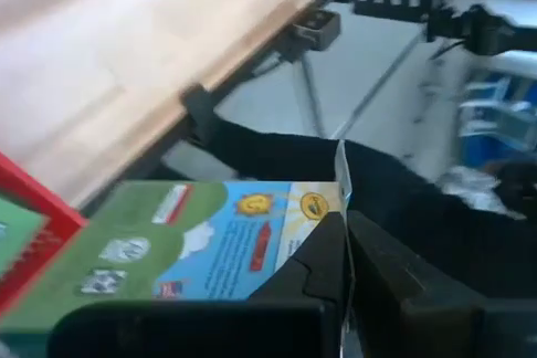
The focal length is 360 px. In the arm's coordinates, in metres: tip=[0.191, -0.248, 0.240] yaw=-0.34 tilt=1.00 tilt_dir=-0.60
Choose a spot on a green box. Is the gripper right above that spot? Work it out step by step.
Green box: at (217, 243)
Spot straight below the gripper: (8, 80)
Error right in the image ≈ -0.020 m, ignoring height (the point only appears right of the landing spot because of the viewpoint)
Error up in the image ≈ -0.011 m
Image right, in the arm's axes = (cos(yaw), sin(yaw)) = (cos(-0.34), sin(-0.34)) = (0.943, -0.333)
Image up, in the arm's axes = (-sin(yaw), cos(yaw)) = (0.333, 0.943)
Move = error right × image right + error up × image up = -0.020 × (0.943, -0.333) + (-0.011) × (0.333, 0.943) = (-0.023, -0.004) m
Goal = tip + move = (0.191, -0.248) + (-0.023, -0.004) = (0.168, -0.252) m
Length of the move = √((-0.023)² + (-0.004)²) = 0.023 m
Lined up (within 0.02 m)? 0.023 ≥ 0.02, so no
